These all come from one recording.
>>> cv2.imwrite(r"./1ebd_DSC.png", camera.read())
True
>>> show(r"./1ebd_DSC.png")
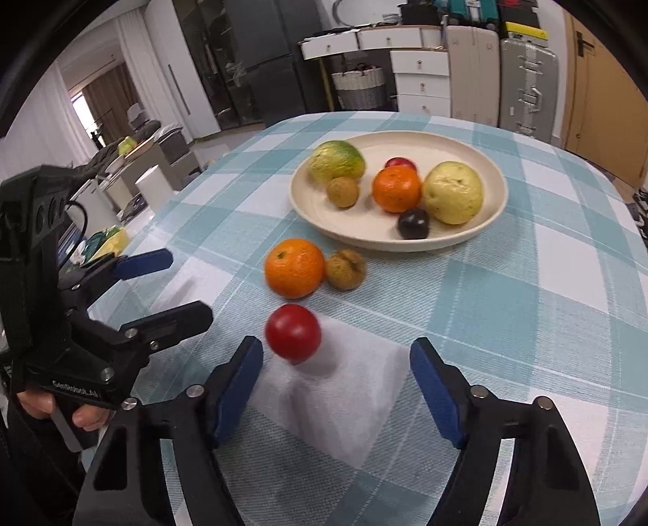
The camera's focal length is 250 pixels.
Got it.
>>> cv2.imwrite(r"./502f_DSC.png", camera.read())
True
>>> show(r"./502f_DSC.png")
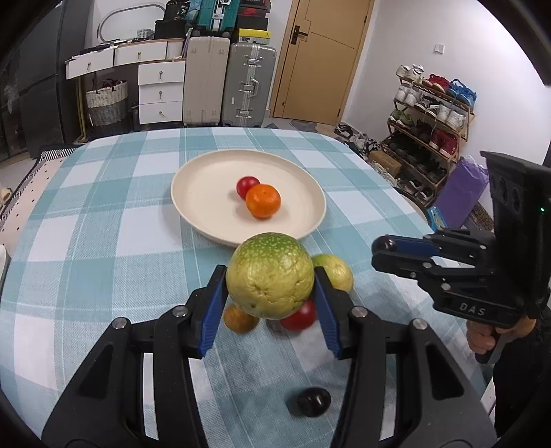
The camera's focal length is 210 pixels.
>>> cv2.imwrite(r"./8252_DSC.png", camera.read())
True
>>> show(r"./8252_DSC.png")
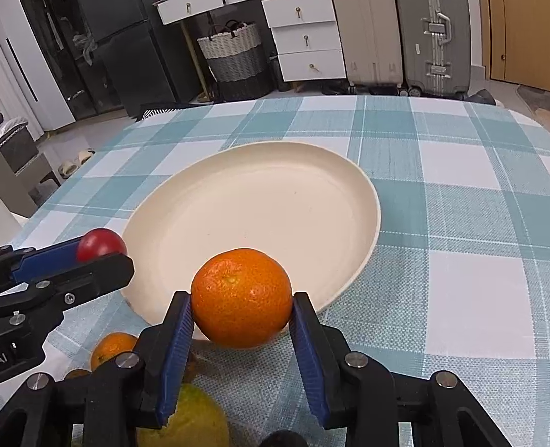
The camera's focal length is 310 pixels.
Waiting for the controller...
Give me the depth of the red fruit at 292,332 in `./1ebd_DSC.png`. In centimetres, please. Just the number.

13.1

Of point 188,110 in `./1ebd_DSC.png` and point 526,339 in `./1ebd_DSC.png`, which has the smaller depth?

point 526,339 in `./1ebd_DSC.png`

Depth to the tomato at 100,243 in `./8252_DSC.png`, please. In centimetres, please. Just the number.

13.1

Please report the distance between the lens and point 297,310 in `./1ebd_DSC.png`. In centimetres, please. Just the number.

13.8

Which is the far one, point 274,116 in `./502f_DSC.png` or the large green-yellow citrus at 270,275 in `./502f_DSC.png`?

point 274,116 in `./502f_DSC.png`

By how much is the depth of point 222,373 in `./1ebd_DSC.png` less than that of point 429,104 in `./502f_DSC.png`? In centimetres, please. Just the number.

110.5

